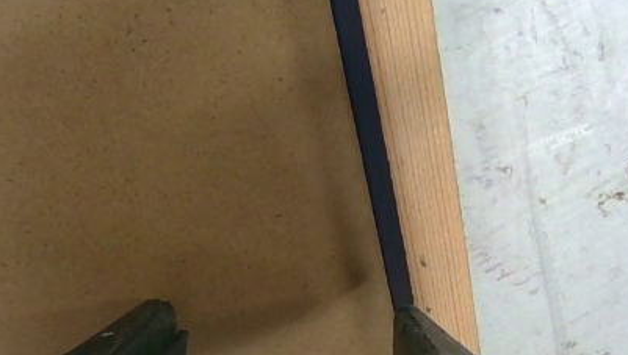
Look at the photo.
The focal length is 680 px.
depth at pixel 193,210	14.6 centimetres
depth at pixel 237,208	14.9 centimetres
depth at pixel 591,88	17.6 centimetres
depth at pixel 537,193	18.1 centimetres
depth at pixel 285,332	16.4 centimetres
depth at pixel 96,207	13.8 centimetres
